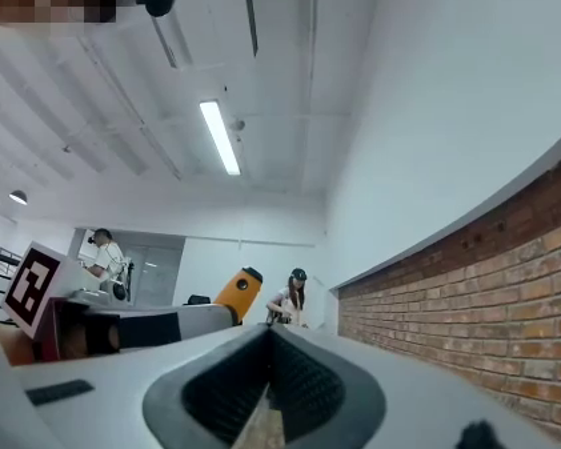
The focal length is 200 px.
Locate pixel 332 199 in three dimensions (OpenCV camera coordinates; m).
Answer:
(0.779, -0.378, 2.983)

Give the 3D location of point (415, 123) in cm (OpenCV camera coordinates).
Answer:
(68.8, -51.2, 87.1)

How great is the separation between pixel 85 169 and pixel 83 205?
103.4 centimetres

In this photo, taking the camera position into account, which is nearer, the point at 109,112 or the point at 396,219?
the point at 396,219

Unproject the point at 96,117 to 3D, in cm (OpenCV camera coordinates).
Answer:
(-300.8, -178.4, 236.9)

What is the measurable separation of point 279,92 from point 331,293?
2.803 m

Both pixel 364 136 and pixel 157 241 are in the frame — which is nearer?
pixel 364 136

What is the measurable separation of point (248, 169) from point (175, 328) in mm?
3430

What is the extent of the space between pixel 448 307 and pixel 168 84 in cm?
322.1

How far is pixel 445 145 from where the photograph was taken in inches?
26.08

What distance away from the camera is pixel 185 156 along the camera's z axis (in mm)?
3250

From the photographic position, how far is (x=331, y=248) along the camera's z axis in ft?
9.606

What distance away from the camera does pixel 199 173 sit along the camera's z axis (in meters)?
3.714

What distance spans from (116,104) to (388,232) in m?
3.728

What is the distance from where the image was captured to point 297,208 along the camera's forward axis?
3570 mm

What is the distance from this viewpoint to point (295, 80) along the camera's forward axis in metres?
1.910

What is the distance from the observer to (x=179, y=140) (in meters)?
2.895

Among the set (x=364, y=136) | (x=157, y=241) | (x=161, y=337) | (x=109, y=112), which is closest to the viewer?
(x=161, y=337)

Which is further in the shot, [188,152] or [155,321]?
[188,152]

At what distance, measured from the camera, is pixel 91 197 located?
3.767 m

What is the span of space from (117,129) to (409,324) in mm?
4340

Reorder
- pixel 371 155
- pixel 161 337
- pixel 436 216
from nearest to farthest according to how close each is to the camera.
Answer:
1. pixel 161 337
2. pixel 436 216
3. pixel 371 155

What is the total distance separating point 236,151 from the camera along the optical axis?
2.925 metres
